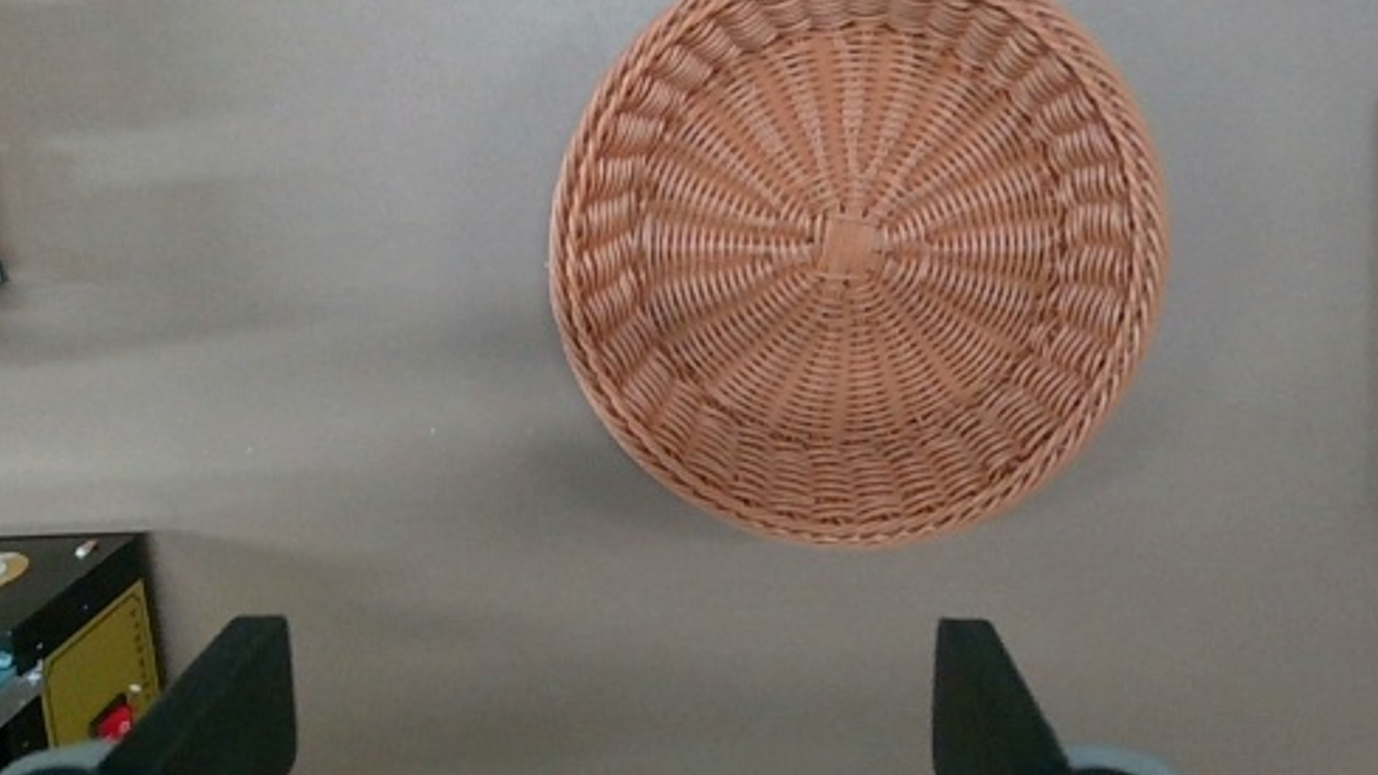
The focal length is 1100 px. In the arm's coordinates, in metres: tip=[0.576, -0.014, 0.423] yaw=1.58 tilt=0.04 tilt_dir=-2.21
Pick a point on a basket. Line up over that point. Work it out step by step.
Basket: pixel (860, 201)
Going straight down, the gripper lands at: (702, 275)
Gap right in the image ≈ 0.081 m
Gap up in the image ≈ 0.038 m
Image right, in the arm's axes = (cos(yaw), sin(yaw)) = (cos(1.58), sin(1.58)) = (-0.009, 1.000)
Image up, in the arm's axes = (-sin(yaw), cos(yaw)) = (-1.000, -0.009)
Move = gap right * image right + gap up * image up = 0.081 * (-0.009, 1.000) + 0.038 * (-1.000, -0.009) = (-0.039, 0.081) m
Target = tip + move = (0.576, -0.014) + (-0.039, 0.081) = (0.537, 0.067) m
Length of the move = sqrt((-0.039)^2 + 0.081^2) = 0.090 m
Lined up already (within 0.02 m)? 0.090 >= 0.02, so no
